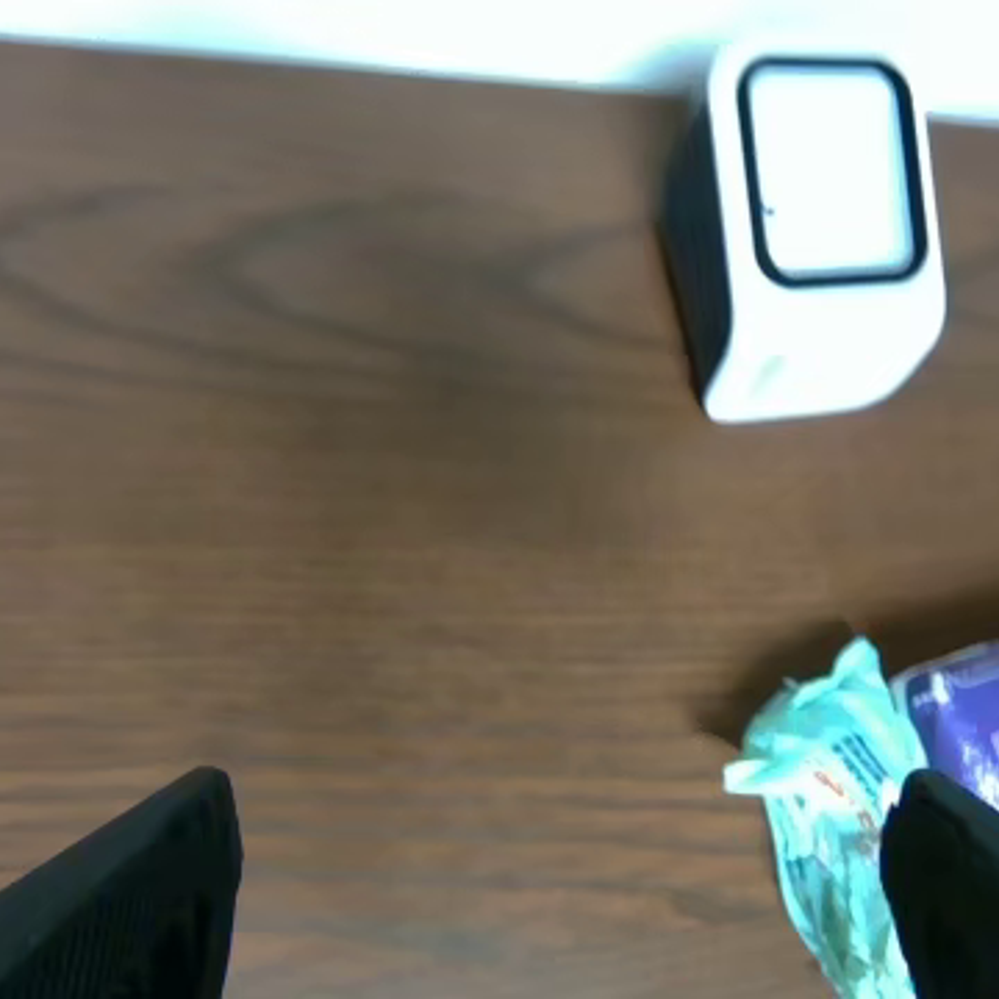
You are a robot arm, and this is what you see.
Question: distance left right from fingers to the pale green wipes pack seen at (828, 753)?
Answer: 0.084 m right

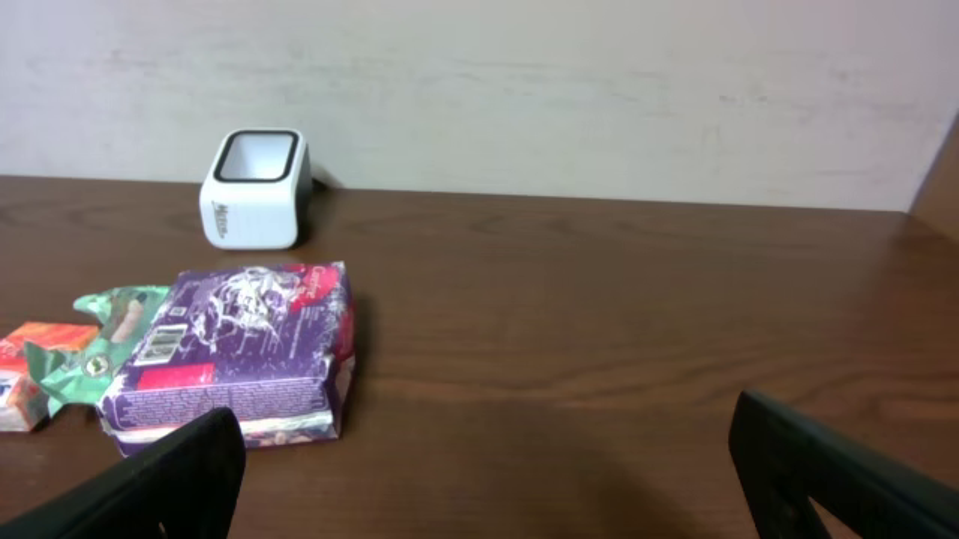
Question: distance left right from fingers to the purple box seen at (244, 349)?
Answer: 0.129 m left

